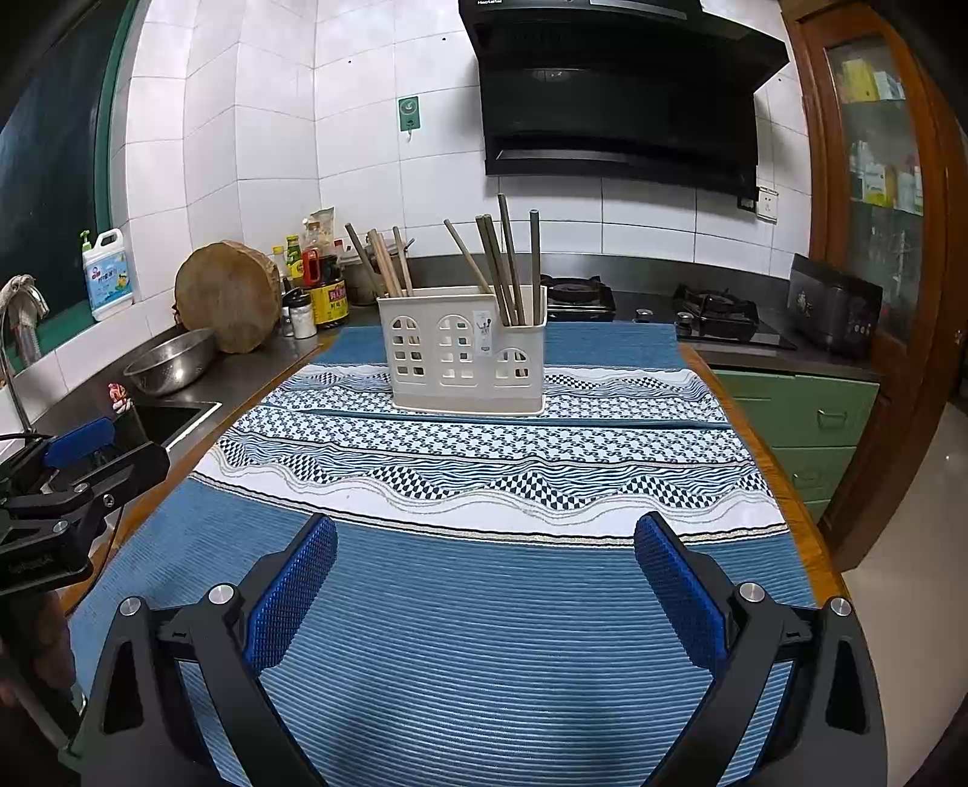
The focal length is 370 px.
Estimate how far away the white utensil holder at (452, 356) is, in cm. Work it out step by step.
Physical size ≈ 18.8 cm
Edge pixels: (385, 349), (543, 351)
Size in the image = sqrt((543 - 385)^2 + (351 - 349)^2) = 158 px
Depth = focal length * physical size / size in the image = 370 * 18.8 / 158 = 44.0 cm
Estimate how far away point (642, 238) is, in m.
1.04
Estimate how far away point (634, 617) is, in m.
0.21
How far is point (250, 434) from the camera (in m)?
0.44
